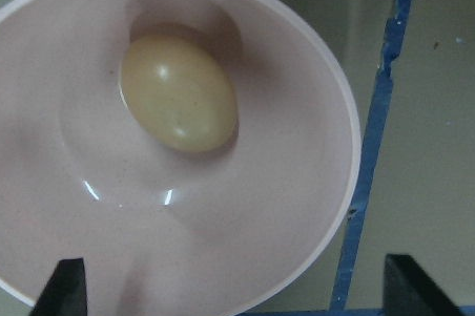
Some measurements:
Q1. State the distance between the gripper fingertips and the egg at [177, 90].
A) 3.1 cm
B) 7.1 cm
C) 2.1 cm
D) 4.7 cm
A1. B

